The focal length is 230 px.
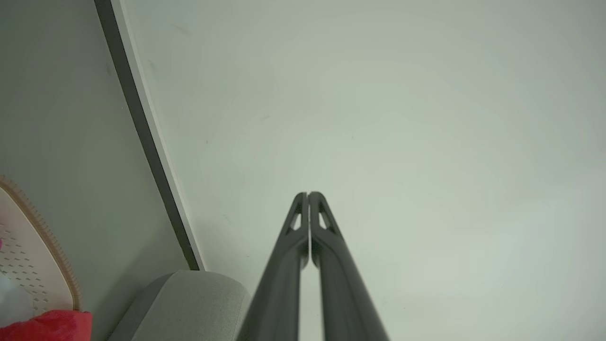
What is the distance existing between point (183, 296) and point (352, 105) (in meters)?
0.672

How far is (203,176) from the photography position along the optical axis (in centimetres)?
71.8

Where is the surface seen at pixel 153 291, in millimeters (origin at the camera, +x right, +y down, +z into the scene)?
(-414, 306, 621)

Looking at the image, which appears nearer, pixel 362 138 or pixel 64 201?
pixel 64 201

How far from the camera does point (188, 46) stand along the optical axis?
0.532 meters

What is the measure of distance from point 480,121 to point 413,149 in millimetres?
182

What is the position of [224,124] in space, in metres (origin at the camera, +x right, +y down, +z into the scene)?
(-0.215, -0.155, 0.628)

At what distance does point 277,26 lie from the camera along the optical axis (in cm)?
50.8

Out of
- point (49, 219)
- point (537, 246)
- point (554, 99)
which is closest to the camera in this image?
point (49, 219)

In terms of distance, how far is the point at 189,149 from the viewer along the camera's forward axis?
2.203 ft

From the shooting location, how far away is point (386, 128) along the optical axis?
621mm

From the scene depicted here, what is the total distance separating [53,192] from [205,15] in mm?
482

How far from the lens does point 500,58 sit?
1.697ft

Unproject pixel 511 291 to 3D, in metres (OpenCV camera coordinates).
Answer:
(0.890, 0.475, 0.940)

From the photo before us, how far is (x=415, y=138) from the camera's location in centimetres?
63.2

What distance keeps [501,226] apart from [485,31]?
619mm

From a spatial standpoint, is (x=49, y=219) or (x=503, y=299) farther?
(x=503, y=299)

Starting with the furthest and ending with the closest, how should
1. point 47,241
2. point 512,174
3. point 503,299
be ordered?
point 503,299, point 512,174, point 47,241

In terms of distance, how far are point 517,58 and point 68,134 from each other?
101.2cm

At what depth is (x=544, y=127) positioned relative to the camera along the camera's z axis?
58.5cm

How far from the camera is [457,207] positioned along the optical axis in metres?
0.739

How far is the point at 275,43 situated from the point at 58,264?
570mm

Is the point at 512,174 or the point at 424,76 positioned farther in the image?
the point at 512,174
